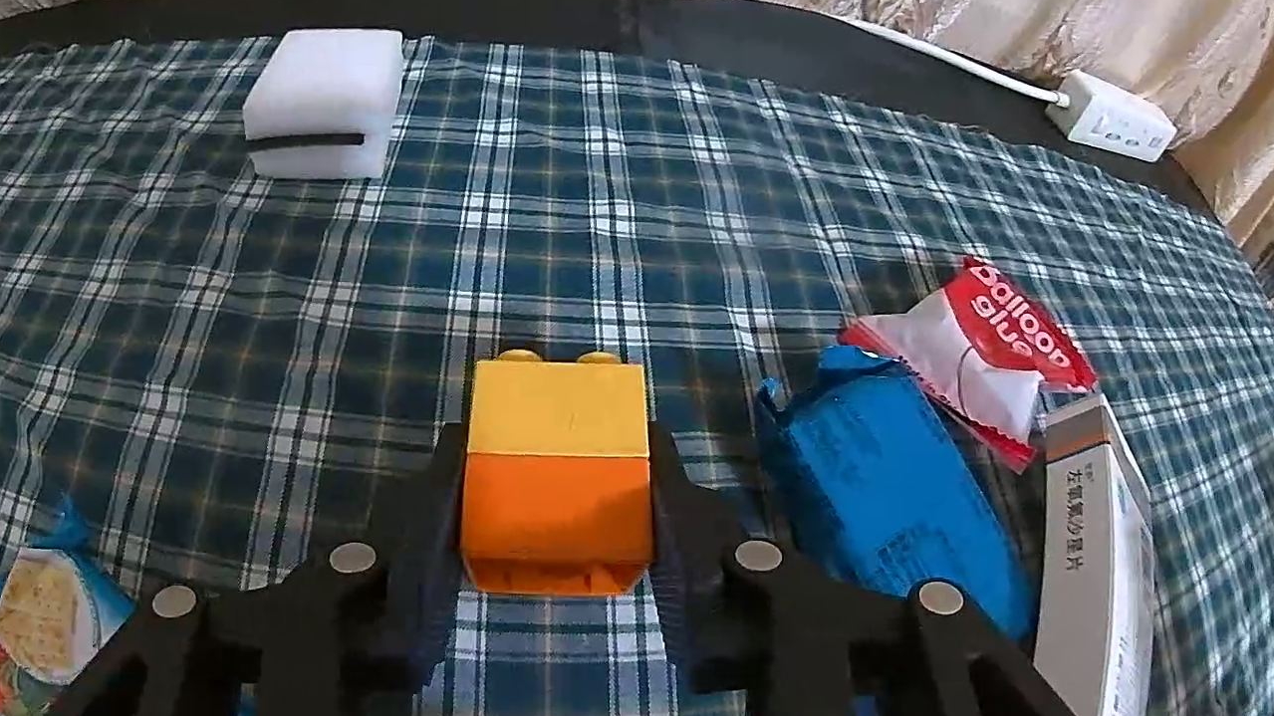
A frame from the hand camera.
Of the blue packet at (881, 495) and the plaid cloth, the more distant from the viewpoint is the plaid cloth.
The estimated width of the yellow-and-orange toy brick is 31 mm.
